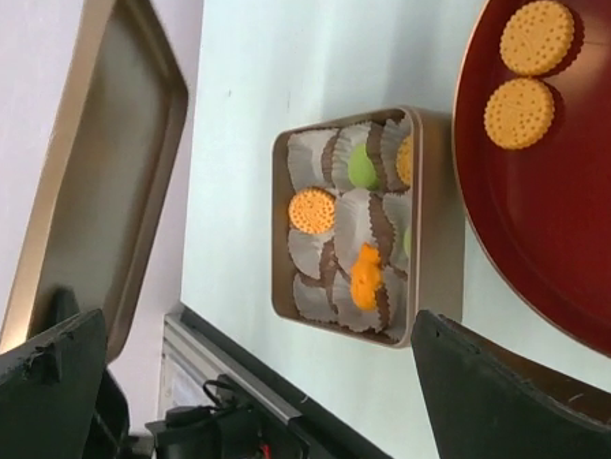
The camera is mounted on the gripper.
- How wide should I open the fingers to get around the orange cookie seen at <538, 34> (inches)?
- 1.8 inches
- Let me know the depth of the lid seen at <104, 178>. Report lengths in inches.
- 9.7 inches
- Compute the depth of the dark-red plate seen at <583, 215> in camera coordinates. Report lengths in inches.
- 13.2 inches
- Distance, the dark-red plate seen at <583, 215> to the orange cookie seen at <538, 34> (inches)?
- 4.8 inches
